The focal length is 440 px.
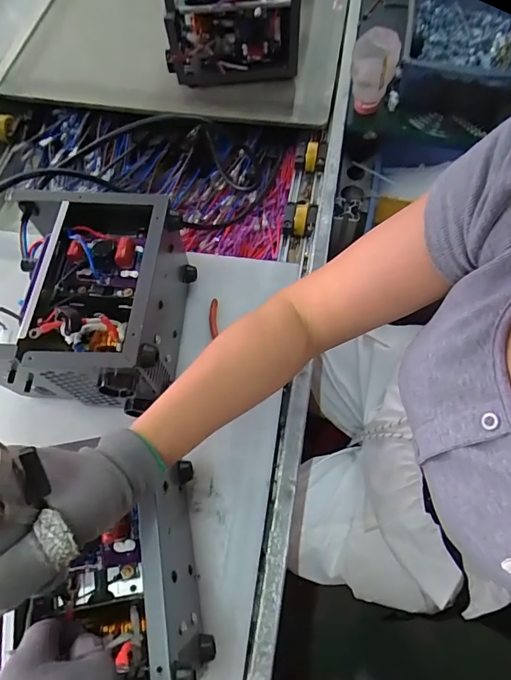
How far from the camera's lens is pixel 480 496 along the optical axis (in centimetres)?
27.9

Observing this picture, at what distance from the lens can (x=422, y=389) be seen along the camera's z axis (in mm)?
323

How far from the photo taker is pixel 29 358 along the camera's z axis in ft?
1.358

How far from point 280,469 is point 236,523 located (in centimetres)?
7.8

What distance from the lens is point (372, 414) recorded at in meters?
0.616

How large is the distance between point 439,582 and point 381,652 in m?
0.747

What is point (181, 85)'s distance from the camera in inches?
29.98

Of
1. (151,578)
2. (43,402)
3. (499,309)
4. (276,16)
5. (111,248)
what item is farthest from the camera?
(276,16)

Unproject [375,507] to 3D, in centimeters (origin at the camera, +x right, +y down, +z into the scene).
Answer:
(14.7, 20.5, 54.2)

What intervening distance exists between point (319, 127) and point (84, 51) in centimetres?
50.7

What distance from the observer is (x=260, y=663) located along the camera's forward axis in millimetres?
427

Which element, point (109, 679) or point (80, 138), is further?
point (80, 138)

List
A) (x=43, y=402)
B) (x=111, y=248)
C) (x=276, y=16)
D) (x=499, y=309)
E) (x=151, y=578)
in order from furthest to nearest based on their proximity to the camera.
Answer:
(x=276, y=16)
(x=43, y=402)
(x=111, y=248)
(x=151, y=578)
(x=499, y=309)

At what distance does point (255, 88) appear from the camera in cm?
75.2

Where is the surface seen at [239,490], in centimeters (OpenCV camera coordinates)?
(-1.8, 17.1, 50.1)

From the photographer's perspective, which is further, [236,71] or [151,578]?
[236,71]

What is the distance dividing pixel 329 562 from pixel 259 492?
0.168 meters

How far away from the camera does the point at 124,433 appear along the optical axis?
31.5 centimetres

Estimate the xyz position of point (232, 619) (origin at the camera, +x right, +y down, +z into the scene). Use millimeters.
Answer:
(-24, 292, 460)

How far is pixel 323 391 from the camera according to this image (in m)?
0.721

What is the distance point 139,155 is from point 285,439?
58.4cm

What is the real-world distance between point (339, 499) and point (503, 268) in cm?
42.9

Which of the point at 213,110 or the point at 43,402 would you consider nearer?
the point at 43,402
